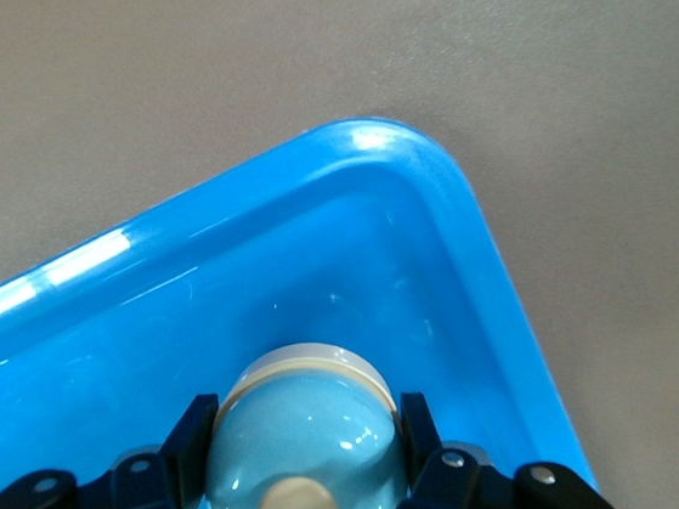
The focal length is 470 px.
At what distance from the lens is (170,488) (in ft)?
0.347

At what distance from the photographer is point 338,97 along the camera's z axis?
0.169 metres

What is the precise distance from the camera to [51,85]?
0.532 feet

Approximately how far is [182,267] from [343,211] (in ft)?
0.202

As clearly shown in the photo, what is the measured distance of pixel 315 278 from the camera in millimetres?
176

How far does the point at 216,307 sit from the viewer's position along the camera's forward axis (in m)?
0.177

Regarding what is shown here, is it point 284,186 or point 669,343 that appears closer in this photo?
point 284,186

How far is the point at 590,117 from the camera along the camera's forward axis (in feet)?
0.573

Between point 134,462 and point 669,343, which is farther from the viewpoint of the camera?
point 669,343

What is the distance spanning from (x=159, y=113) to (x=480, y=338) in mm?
137

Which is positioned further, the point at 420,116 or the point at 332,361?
the point at 420,116

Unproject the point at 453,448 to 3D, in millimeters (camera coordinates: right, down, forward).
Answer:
(28, 48, 116)

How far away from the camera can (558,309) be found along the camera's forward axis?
188mm

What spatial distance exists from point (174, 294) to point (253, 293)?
2.9 centimetres

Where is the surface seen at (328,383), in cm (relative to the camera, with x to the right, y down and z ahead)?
(-0.3, 3.6, 13.3)

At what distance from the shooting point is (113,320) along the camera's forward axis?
176mm

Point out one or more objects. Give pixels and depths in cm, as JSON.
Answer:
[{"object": "blue bell", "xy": [307, 436], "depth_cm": 12.2}]

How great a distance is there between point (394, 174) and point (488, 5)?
3.03 inches
